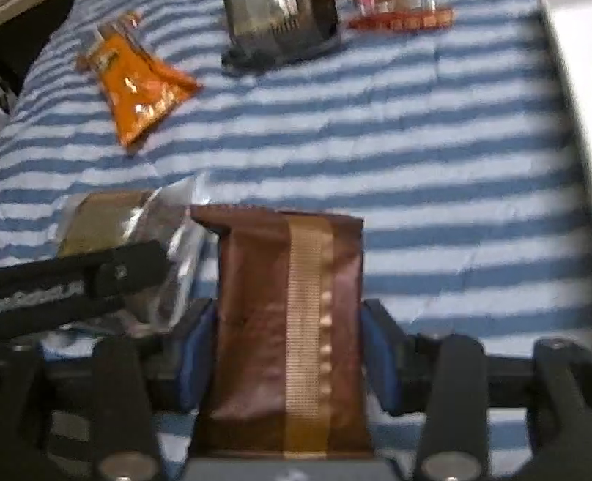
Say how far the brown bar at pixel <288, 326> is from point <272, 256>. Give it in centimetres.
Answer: 1.8
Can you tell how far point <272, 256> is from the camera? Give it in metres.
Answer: 0.131
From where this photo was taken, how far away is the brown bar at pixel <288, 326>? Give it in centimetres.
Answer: 12.4
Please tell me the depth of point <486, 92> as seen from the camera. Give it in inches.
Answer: 9.6
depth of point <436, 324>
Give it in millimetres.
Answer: 204
